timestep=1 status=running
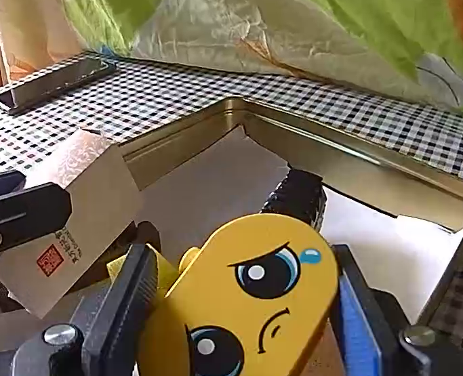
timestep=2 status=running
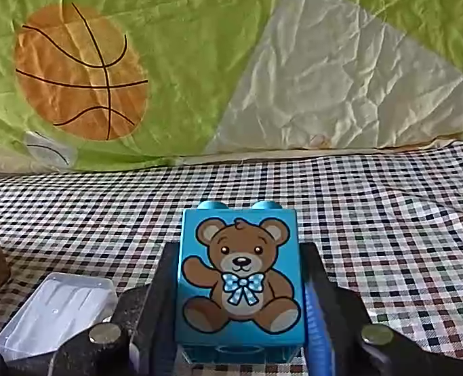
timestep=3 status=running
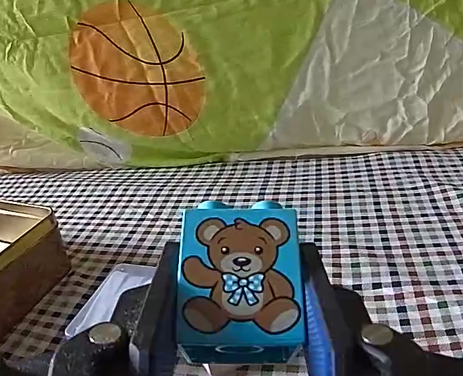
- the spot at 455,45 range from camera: 40.4 cm
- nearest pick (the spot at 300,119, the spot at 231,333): the spot at 231,333
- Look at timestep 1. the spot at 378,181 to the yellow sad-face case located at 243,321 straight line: 18.6 cm
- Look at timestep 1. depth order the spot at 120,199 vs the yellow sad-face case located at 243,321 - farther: the spot at 120,199
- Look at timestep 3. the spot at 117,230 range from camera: 38.2 cm
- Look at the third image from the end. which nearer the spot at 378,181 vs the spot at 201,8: the spot at 378,181
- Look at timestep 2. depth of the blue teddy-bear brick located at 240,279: 10.3 cm
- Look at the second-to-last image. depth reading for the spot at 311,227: 34.8 cm
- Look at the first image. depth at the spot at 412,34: 34.5 cm
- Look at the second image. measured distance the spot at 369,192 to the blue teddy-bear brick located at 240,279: 31.3 cm
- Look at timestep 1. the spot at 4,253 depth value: 13.9 cm
